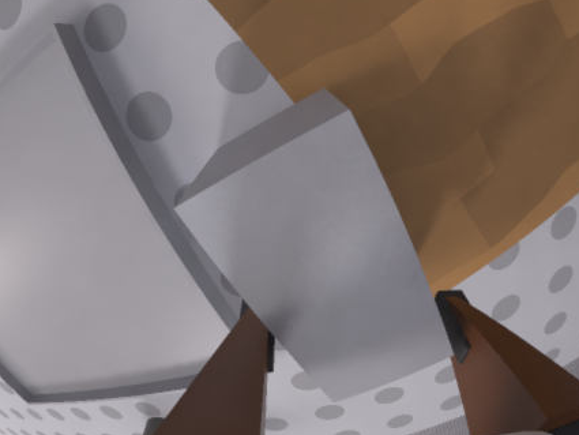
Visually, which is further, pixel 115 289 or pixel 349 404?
pixel 349 404

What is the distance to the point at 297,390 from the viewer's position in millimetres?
163

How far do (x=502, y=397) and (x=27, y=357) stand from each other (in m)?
0.238

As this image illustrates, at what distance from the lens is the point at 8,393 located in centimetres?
19.2

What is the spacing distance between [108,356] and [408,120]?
0.173 m

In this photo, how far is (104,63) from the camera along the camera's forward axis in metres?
0.094

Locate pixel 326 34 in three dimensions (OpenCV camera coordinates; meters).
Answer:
(0.011, -0.054, 0.092)

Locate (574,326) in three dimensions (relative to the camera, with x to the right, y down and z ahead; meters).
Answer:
(0.171, 0.066, 0.151)

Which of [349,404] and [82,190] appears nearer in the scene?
[82,190]

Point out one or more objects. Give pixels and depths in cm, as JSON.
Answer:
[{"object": "block", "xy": [318, 248], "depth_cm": 7.0}, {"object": "tray", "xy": [66, 242], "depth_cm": 12.1}]

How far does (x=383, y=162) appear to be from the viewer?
110 mm

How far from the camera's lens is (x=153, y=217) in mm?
106

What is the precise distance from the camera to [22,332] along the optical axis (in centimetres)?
14.9

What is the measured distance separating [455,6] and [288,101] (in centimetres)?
6.3

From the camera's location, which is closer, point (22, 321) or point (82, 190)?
point (82, 190)

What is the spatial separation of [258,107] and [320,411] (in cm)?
16.1

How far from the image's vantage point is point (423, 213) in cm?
11.8

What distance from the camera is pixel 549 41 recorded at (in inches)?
3.47
